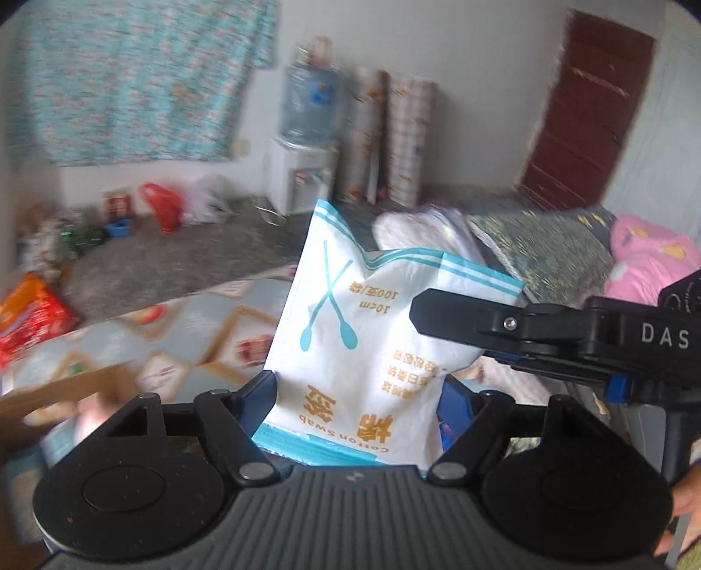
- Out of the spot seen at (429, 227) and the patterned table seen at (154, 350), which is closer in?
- The patterned table is the nearer one.
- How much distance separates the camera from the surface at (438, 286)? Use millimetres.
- 142 millimeters, roughly.
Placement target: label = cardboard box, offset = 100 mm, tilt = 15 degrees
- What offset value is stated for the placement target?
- The stated offset is 100 mm.
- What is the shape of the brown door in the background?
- The brown door is rectangular.
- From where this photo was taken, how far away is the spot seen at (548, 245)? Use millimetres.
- 619 millimeters or so.
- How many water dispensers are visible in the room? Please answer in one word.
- One
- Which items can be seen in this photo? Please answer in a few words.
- White packet, water dispenser, door, cardboard box, patterned cloth
